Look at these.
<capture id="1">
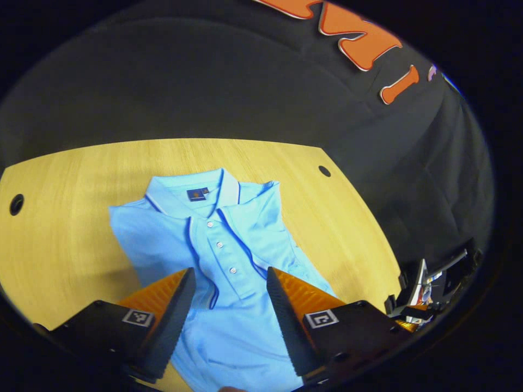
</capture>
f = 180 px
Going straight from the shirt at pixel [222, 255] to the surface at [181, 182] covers 16.9 centimeters.
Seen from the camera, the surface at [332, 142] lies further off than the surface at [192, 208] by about 36.6 centimeters.
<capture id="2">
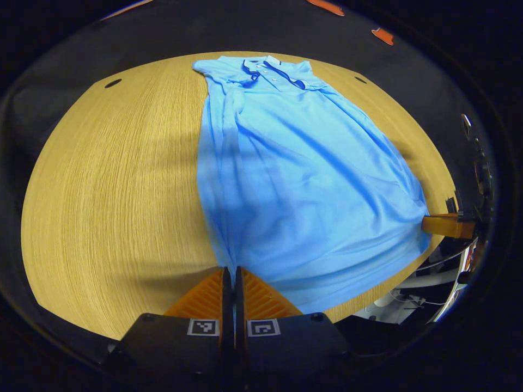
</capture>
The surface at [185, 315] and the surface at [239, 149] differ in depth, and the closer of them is the surface at [185, 315].
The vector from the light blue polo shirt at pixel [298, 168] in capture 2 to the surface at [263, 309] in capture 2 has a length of 13.3 centimeters.
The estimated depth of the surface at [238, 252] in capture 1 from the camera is 25.9 centimeters.
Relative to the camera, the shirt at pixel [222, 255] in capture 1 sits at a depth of 24.6 centimeters.
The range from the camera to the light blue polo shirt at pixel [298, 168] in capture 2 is 16.0 centimeters.
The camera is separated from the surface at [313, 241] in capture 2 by 13.5 centimeters.
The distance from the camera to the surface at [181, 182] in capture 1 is 29.9 centimeters.
